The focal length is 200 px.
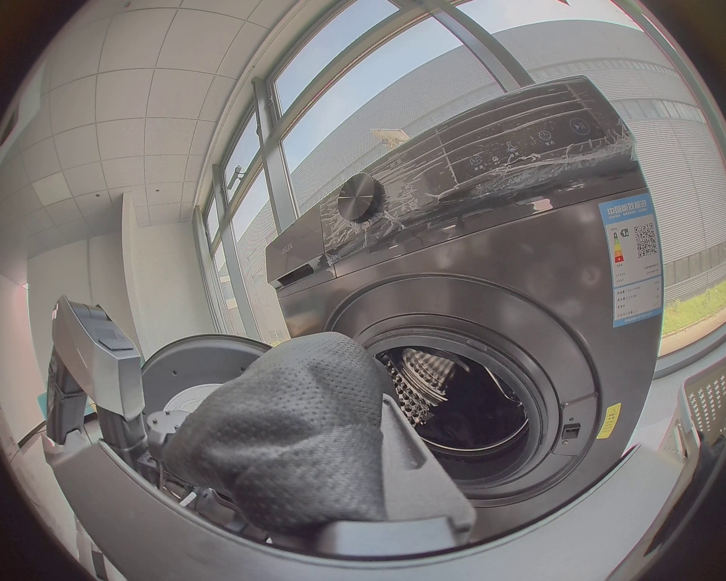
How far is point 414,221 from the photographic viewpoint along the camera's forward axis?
0.615 feet

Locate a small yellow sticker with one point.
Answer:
[610,420]

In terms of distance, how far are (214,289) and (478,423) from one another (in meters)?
3.833

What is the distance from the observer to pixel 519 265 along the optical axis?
0.475 ft

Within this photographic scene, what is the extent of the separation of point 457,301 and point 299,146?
1582 millimetres

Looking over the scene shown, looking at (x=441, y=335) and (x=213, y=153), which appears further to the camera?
(x=213, y=153)

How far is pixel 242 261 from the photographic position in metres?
2.185

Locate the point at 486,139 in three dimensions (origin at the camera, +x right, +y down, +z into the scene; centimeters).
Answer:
(10.9, -13.5, 13.1)

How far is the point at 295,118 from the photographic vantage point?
1.144 meters

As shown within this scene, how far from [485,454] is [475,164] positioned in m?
0.442

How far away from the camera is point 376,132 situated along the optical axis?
840mm

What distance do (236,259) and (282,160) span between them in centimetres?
152.3

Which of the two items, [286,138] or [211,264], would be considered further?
[211,264]

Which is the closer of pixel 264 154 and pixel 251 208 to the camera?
pixel 264 154

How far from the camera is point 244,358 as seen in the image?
11.43 inches

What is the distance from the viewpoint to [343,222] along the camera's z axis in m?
0.245

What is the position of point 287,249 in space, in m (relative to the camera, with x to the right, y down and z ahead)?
(-0.138, -0.073, 0.339)

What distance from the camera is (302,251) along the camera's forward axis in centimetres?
30.8
